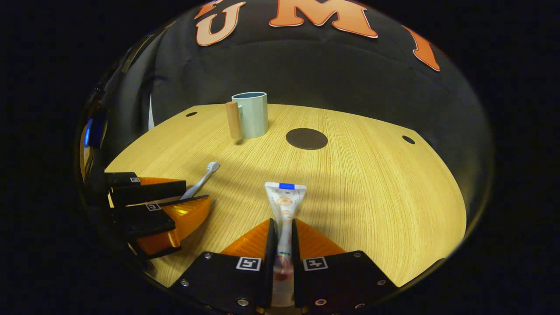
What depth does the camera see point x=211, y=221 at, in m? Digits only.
0.154

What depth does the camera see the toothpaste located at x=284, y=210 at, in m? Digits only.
0.144

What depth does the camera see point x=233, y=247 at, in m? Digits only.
0.084

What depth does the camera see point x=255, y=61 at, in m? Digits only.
0.404

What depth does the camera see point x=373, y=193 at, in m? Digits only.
0.187

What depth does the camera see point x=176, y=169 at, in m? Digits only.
0.229

